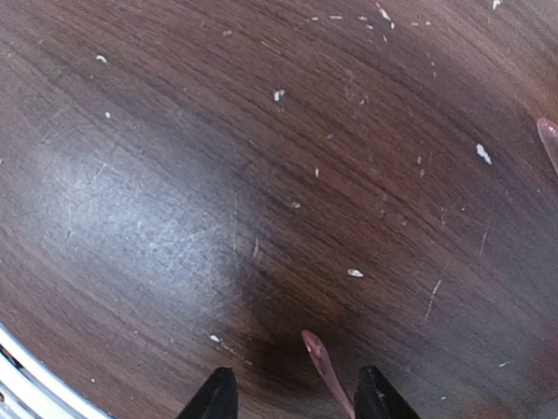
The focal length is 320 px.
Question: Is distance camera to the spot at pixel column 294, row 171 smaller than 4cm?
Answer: No

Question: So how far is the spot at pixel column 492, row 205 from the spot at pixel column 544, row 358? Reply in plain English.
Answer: The vector from the spot at pixel column 492, row 205 to the spot at pixel column 544, row 358 has a length of 9.1cm.

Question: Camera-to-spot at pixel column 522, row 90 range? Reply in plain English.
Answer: From the lens, the spot at pixel column 522, row 90 is about 9.5cm away.

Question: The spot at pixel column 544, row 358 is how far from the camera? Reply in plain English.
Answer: In camera coordinates, the spot at pixel column 544, row 358 has a depth of 10.5cm.

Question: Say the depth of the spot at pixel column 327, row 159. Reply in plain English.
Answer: The spot at pixel column 327, row 159 has a depth from the camera of 9.9cm.

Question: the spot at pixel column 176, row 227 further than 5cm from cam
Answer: Yes

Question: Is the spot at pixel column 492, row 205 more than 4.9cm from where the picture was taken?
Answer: Yes

